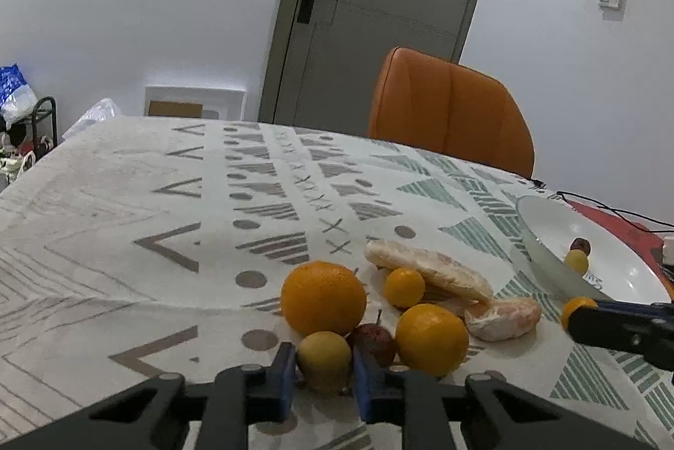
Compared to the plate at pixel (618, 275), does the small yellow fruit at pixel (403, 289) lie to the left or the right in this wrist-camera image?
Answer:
left
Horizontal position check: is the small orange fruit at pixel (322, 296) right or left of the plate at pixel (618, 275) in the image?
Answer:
left
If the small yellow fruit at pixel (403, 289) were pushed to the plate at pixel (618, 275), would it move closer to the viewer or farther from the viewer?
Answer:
farther
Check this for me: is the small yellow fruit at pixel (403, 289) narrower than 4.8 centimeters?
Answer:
yes
